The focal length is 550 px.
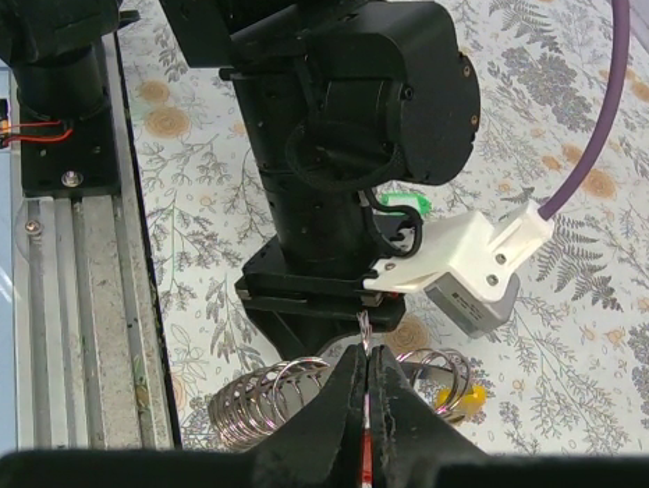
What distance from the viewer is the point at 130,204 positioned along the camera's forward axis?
18.19 inches

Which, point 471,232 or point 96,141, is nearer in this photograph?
point 471,232

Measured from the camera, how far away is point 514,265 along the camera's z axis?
0.883 ft

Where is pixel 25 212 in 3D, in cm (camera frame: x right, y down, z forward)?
(-22.9, -2.3, 44.1)

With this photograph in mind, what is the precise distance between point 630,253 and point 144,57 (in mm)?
525

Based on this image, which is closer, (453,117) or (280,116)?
(453,117)

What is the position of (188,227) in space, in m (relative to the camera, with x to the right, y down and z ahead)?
(-0.110, -0.012, 0.458)

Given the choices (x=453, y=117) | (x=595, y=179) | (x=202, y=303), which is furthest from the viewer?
(x=595, y=179)

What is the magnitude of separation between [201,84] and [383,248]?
339mm

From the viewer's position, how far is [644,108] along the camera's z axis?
0.69 meters

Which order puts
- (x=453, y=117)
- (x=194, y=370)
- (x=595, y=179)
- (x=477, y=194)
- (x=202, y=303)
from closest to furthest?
(x=453, y=117) < (x=194, y=370) < (x=202, y=303) < (x=477, y=194) < (x=595, y=179)

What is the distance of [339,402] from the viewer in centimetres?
9.8

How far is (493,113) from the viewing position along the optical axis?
618mm

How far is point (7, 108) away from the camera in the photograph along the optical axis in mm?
496

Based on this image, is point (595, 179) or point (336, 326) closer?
point (336, 326)

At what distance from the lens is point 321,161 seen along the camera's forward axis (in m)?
0.25

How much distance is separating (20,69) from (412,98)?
0.36m

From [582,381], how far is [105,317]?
384mm

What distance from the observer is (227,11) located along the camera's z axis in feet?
0.74

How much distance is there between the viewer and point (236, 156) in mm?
510

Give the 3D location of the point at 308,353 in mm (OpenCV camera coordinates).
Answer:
(-10, 72, 356)

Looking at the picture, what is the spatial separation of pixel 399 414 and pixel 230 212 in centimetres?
39.8

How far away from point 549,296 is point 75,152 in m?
0.43
